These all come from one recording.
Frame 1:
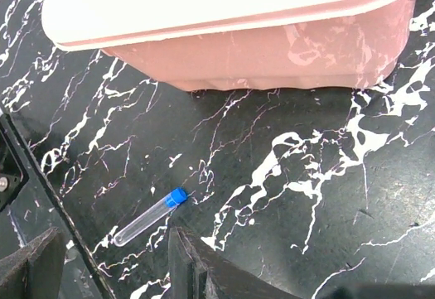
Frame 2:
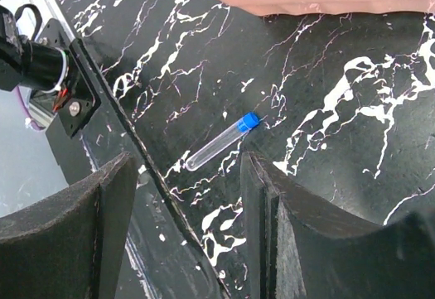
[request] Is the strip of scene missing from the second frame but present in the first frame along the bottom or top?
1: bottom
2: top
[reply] 2
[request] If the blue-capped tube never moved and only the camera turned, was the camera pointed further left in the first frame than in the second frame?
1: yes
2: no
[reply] 2
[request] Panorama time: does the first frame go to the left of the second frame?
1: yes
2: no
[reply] 2
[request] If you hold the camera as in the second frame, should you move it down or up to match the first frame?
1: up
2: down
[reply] 1
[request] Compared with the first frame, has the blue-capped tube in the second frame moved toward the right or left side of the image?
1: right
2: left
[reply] 1
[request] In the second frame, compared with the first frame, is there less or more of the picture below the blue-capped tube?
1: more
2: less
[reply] 1
